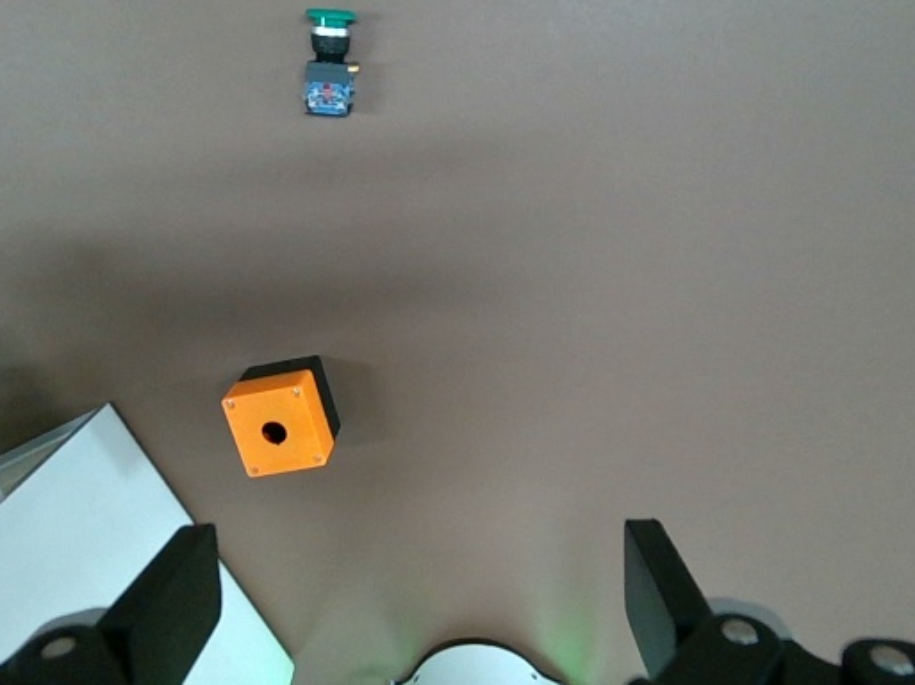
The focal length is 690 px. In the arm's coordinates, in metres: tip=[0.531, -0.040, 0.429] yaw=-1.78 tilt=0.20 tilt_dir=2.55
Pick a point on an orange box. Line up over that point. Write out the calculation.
Orange box: at (279, 409)
Where the gripper would land: (487, 200)
Gap right in the image ≈ -0.172 m
Gap up in the image ≈ -0.165 m
Image right, in the arm's axes = (cos(yaw), sin(yaw)) = (cos(-1.78), sin(-1.78)) = (-0.208, -0.978)
Image up, in the arm's axes = (-sin(yaw), cos(yaw)) = (0.978, -0.208)
Move = gap right * image right + gap up * image up = -0.172 * (-0.208, -0.978) + (-0.165) * (0.978, -0.208) = (-0.126, 0.203) m
Target = tip + move = (0.531, -0.040) + (-0.126, 0.203) = (0.405, 0.163) m
Length of the move = sqrt((-0.126)^2 + 0.203^2) = 0.239 m
Already lined up (within 0.02 m)? 0.239 >= 0.02, so no
